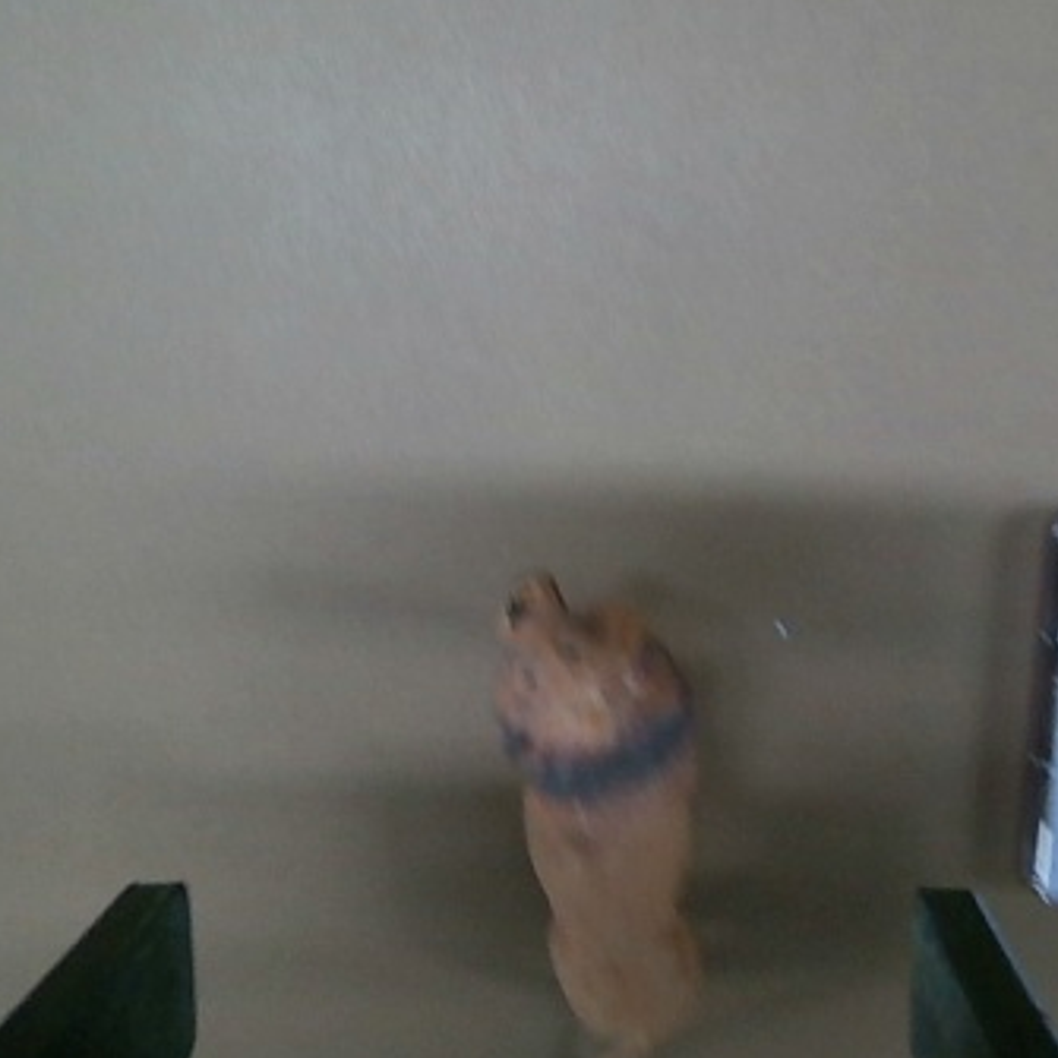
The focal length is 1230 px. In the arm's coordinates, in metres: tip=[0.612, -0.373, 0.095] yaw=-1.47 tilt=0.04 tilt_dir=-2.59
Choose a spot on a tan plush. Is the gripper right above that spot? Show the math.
Tan plush: pixel (592, 693)
Spot straight below the gripper: (567, 781)
Offset right in the picture: about 0.005 m
Offset up in the picture: about 0.017 m
Picture right, in the arm's axes = (cos(yaw), sin(yaw)) = (cos(-1.47), sin(-1.47)) = (0.101, -0.995)
Picture up, in the arm's axes = (-sin(yaw), cos(yaw)) = (0.995, 0.101)
Move = offset right * picture right + offset up * picture up = 0.005 * (0.101, -0.995) + 0.017 * (0.995, 0.101) = (0.017, -0.003) m
Target = tip + move = (0.612, -0.373) + (0.017, -0.003) = (0.629, -0.376) m
Distance to move = sqrt(0.017^2 + (-0.003)^2) = 0.017 m
Lined up (within 0.02 m)? 0.017 < 0.02, so yes
